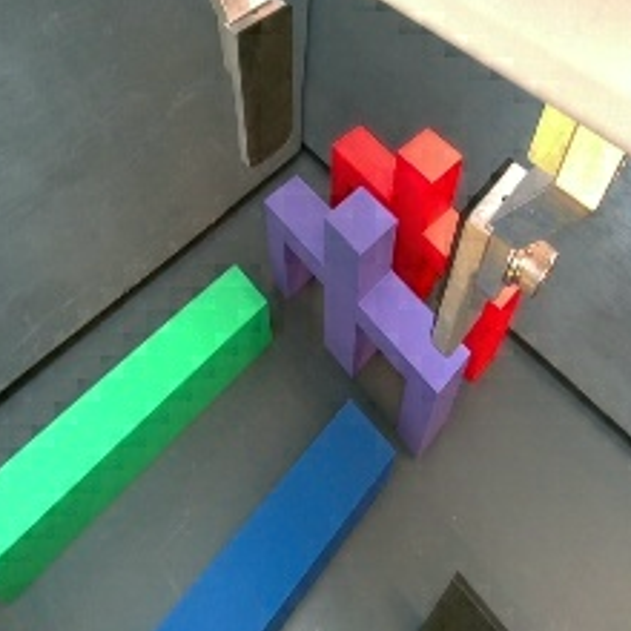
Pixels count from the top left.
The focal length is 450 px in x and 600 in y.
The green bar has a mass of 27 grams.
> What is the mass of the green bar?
The mass of the green bar is 27 grams.
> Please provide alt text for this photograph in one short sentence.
Purple, red, green and blue blocks rest on a dark grey surface, with metallic gripper parts in view.
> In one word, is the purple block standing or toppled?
Standing
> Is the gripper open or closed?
The gripper appears to be open, as its two fingers are clearly apart.
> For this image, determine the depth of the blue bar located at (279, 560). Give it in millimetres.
232
